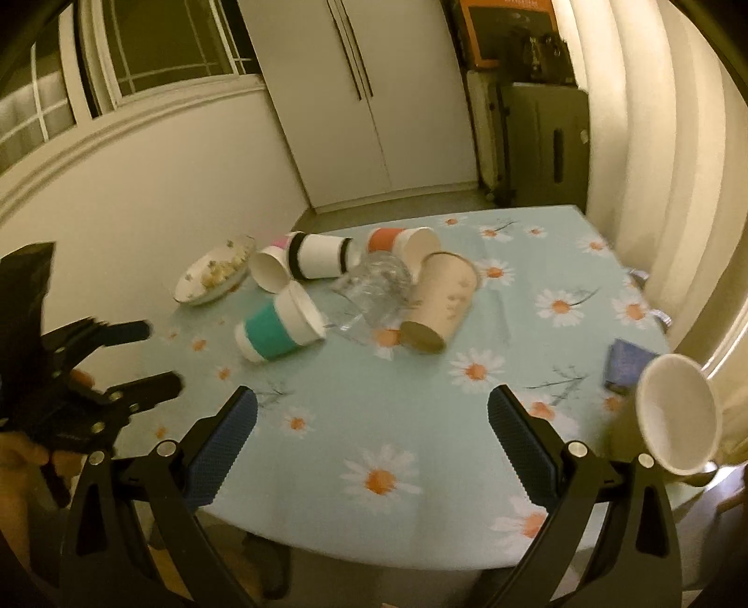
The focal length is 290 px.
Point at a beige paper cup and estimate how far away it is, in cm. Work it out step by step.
Position in the image: (450, 279)
Opposite edges: (423, 351), (457, 255)
Apparent size = √((457 - 423)² + (351 - 255)²) = 102 px
Real size ≈ 10.3 cm
Distance from the camera = focal length · real size / apparent size = 290 · 10.3 / 102 = 29.3 cm
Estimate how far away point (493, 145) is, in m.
1.06
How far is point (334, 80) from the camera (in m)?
1.12
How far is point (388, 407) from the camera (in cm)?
25.4
